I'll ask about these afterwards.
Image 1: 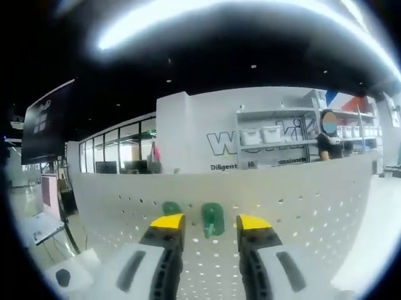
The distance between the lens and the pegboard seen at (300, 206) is 0.1 m.
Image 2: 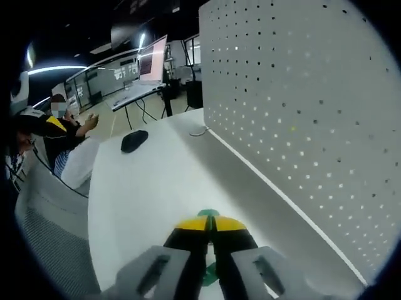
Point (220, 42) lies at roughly 0.2 m from the camera.
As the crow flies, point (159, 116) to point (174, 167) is 2.5 m.
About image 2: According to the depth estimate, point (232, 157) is 0.3 m from the camera.
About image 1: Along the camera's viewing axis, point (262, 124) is 2.5 m out.
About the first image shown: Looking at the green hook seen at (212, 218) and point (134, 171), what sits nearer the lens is the green hook seen at (212, 218).
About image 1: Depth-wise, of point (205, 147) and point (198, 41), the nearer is point (198, 41).
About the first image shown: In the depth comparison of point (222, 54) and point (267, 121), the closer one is point (222, 54).
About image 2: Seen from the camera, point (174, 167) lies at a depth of 0.3 m.
